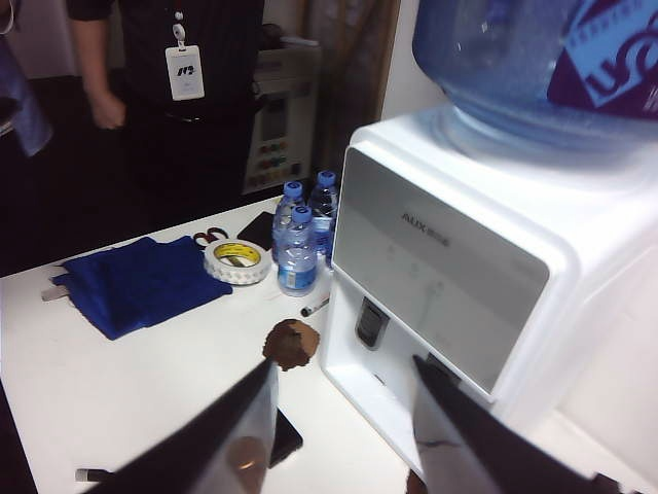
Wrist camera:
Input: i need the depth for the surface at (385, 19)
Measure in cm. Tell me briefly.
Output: The surface at (385, 19) has a depth from the camera of 199.0 centimetres.
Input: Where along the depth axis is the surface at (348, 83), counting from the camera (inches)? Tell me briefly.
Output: The surface at (348, 83) has a depth from the camera of 89.4 inches.
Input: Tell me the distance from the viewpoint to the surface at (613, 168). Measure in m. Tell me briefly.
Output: The surface at (613, 168) appears at a camera distance of 0.386 metres.
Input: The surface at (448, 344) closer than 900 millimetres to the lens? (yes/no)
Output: Yes
